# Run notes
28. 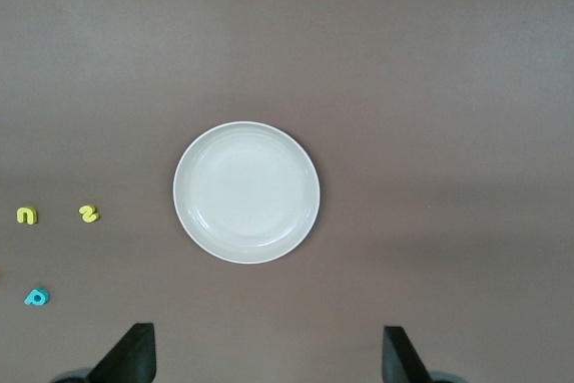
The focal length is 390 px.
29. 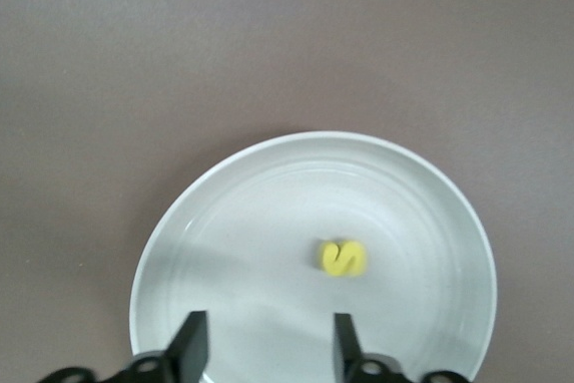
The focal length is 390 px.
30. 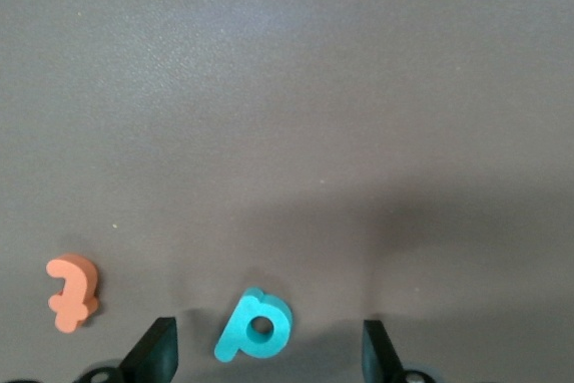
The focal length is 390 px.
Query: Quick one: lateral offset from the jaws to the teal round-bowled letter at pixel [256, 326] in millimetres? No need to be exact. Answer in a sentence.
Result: The left/right displacement of the teal round-bowled letter at pixel [256, 326] relative to the tool tip is 7 millimeters to the left.
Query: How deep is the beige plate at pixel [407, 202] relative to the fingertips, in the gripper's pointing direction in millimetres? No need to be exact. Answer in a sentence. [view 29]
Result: Measured along the approach axis, the fingertips are short of the beige plate at pixel [407, 202] by 58 millimeters.
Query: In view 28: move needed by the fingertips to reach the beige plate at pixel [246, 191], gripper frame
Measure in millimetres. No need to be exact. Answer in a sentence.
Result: The three-part move needed to put the fingertips on the beige plate at pixel [246, 191] is 57 millimeters to the left, 17 millimeters up and 385 millimeters forward.
